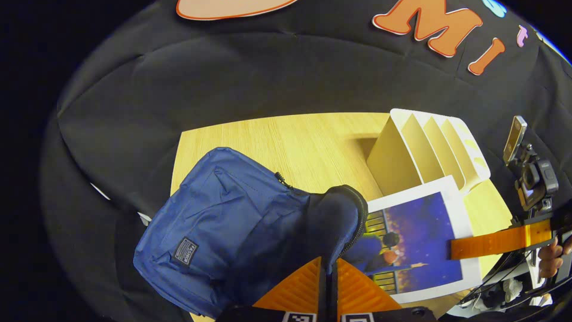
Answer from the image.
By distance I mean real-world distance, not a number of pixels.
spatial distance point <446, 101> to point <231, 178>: 36.7 inches
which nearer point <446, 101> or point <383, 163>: Point <383, 163>
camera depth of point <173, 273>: 8.1 inches
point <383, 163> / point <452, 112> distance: 28.6 inches
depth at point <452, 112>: 27.4 inches
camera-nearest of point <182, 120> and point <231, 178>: Point <231, 178>
